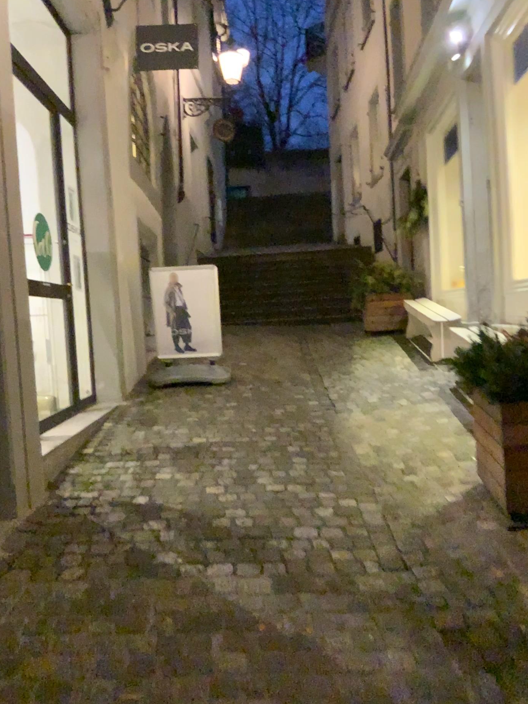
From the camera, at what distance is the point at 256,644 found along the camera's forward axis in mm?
1948

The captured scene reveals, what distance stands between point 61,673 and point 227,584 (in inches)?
26.5

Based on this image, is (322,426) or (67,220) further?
(67,220)

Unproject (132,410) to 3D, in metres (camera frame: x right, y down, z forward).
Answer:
(-1.05, 0.46, 4.86)

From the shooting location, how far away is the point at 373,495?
309 cm

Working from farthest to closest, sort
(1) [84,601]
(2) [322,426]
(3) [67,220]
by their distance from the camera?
(3) [67,220] > (2) [322,426] > (1) [84,601]

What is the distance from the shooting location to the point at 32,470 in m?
3.00

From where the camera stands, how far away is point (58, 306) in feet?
14.6

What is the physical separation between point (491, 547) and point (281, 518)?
917mm

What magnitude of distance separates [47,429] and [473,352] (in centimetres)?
262

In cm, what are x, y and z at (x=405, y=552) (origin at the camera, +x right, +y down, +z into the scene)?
(58, 82, 250)

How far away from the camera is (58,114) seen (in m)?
4.57

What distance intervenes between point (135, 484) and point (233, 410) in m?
1.60

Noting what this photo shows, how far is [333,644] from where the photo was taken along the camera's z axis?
195 cm

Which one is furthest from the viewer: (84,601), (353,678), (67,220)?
(67,220)

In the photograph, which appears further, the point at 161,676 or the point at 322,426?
the point at 322,426

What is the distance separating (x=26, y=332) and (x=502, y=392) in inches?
88.0

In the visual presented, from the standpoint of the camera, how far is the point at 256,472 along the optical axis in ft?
11.3

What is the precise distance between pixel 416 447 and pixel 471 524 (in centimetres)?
106

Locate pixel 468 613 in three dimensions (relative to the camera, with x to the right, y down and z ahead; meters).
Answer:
(0.69, 0.88, 2.08)

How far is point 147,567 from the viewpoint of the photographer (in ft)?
7.97

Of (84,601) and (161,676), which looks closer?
(161,676)

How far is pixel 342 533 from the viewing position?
2.70 meters
